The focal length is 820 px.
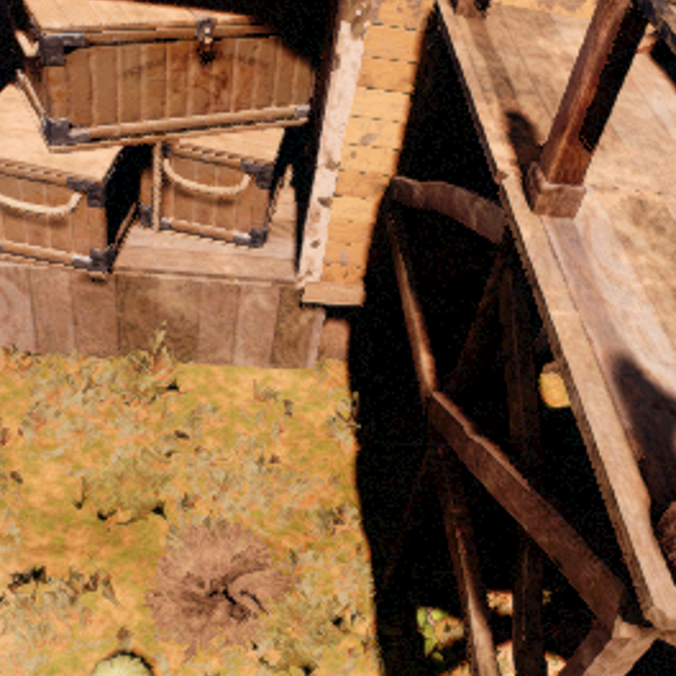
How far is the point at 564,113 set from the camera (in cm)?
302

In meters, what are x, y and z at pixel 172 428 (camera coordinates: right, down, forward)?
(-1.23, 0.69, 6.45)

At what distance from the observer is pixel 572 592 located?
5.81 metres

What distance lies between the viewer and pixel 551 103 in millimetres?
3992

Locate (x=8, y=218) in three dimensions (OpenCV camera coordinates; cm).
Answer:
(-226, -84, 593)

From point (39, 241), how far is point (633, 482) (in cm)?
488

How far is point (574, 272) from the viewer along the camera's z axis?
3007 millimetres

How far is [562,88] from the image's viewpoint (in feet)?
13.6

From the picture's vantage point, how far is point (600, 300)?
291 cm

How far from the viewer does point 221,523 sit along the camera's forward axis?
18.5 feet

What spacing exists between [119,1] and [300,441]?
11.2 ft

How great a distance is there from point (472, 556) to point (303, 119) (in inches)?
154

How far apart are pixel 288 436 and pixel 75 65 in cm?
308

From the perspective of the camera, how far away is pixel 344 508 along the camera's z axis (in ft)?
20.0

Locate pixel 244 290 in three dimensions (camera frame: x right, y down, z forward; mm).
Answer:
(-687, -376, 6414)

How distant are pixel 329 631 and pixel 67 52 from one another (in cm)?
401

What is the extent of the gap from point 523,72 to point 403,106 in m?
1.29

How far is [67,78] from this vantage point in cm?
533
